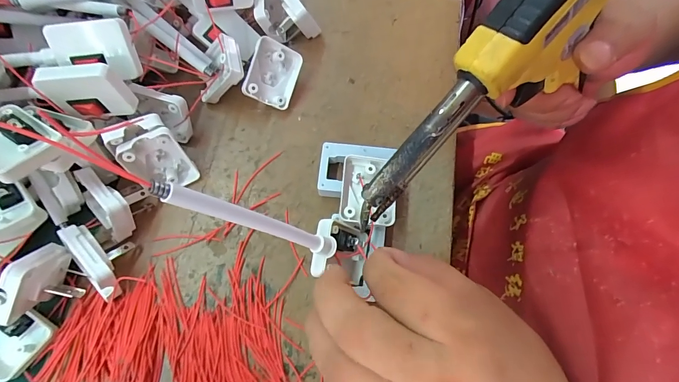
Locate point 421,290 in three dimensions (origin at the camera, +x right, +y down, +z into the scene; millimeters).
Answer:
(38, 46, 158)

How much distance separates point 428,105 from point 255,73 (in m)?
0.148

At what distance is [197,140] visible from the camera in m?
0.282

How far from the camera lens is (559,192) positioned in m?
0.255

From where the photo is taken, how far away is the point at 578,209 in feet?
0.795

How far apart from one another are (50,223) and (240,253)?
14.1 centimetres

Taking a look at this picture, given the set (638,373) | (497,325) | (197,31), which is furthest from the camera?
(197,31)

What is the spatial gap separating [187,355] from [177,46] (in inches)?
8.88

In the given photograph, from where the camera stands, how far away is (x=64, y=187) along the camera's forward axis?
22.5 cm

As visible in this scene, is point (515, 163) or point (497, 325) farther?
point (515, 163)

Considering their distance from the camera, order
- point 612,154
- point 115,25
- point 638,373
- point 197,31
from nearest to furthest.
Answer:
1. point 638,373
2. point 115,25
3. point 612,154
4. point 197,31

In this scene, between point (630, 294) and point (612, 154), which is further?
point (612, 154)

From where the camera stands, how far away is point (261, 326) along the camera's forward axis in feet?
0.755

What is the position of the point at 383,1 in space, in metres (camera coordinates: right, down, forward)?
(0.043, -0.185, 0.334)

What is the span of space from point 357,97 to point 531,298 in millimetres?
206

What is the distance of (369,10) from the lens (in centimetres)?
33.1

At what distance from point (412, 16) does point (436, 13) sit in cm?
2.5

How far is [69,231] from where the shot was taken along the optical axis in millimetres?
221

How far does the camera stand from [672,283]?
0.192m

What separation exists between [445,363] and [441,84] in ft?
0.788

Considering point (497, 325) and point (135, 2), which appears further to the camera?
point (135, 2)

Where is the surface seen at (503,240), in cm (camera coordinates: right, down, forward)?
(14.6, 4.4, 30.5)

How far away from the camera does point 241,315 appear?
234 millimetres
